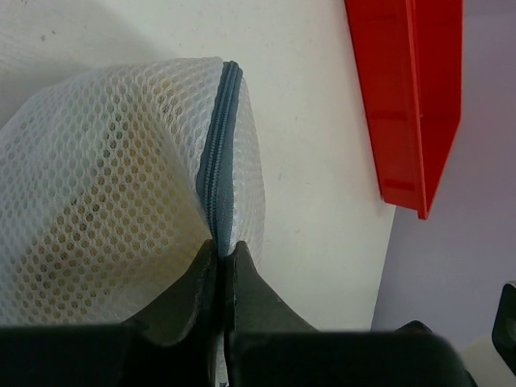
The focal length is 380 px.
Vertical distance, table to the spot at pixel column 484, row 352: 8.1 inches.
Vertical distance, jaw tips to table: 4.7 inches.
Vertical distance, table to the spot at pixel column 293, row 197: 0.0 inches.
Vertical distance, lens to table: 8.2 inches.
